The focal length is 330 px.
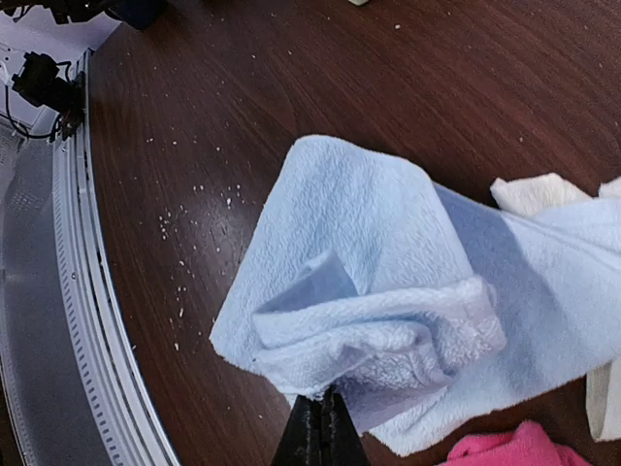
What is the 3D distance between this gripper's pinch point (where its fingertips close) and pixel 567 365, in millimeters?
150

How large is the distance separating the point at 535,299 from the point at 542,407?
8.2 centimetres

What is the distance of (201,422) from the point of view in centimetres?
24.9

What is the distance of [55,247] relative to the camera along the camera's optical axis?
413mm

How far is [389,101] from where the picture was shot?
0.825 ft

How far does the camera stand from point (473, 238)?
0.181 m

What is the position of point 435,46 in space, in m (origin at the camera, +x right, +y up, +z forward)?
(0.106, 0.163, 0.246)

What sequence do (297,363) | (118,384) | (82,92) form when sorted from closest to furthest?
(297,363) < (118,384) < (82,92)

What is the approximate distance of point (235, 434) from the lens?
235mm

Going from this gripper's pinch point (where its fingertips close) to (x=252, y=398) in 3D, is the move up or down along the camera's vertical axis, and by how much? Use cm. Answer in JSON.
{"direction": "down", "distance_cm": 7.9}

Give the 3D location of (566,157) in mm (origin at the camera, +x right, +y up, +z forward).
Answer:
(183, 53, 187)

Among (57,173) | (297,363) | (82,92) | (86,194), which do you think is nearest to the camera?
(297,363)

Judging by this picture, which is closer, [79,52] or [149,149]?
[149,149]

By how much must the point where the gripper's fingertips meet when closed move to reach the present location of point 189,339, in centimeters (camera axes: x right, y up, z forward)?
(-11.5, -4.3, 18.0)

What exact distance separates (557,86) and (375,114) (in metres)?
0.158

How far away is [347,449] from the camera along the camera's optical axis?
0.062m

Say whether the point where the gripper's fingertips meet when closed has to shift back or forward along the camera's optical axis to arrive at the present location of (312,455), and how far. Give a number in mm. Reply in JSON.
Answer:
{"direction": "back", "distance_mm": 30}

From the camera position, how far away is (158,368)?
0.280 m

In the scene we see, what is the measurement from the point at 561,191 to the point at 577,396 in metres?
0.137

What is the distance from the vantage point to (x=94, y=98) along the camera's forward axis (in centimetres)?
48.2

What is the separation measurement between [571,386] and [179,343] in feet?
1.049

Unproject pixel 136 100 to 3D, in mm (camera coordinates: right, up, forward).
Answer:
(-262, 191, 407)

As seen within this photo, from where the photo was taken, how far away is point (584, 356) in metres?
0.132

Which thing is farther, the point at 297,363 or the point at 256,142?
the point at 256,142

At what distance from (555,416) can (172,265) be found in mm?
344

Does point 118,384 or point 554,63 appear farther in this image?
point 118,384

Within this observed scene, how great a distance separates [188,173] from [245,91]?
10.3 centimetres
